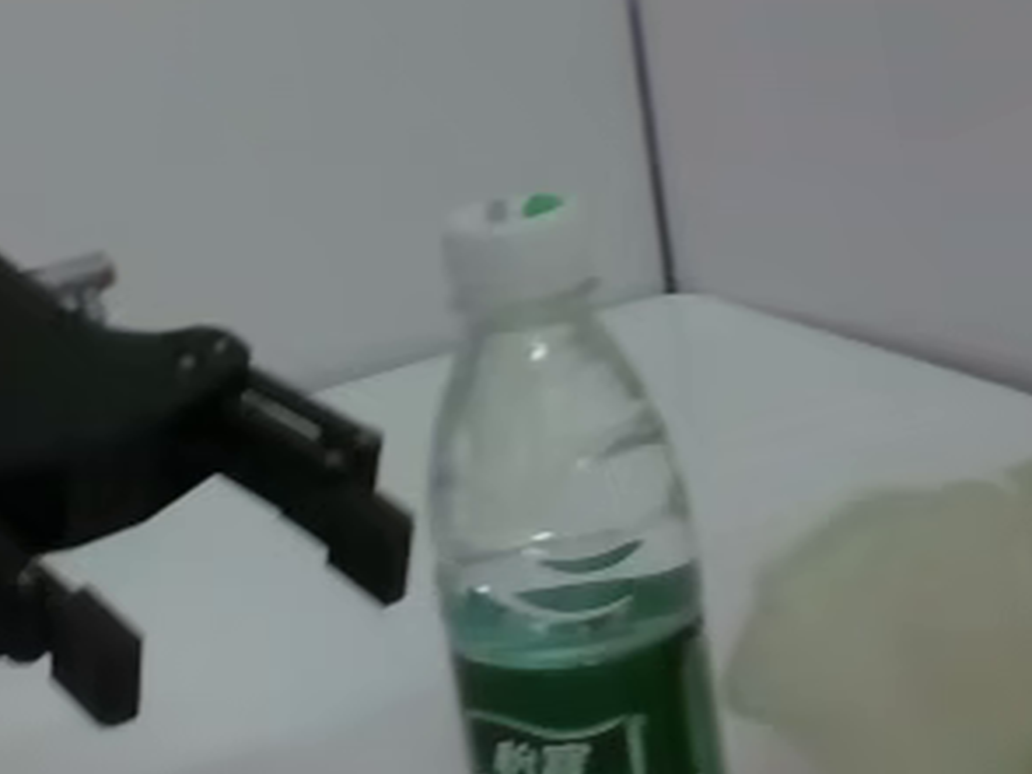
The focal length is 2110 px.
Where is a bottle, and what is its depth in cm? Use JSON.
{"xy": [561, 506], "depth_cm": 45.6}
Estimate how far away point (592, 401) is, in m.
0.458
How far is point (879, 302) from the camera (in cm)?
88.8
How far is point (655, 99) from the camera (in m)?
1.001
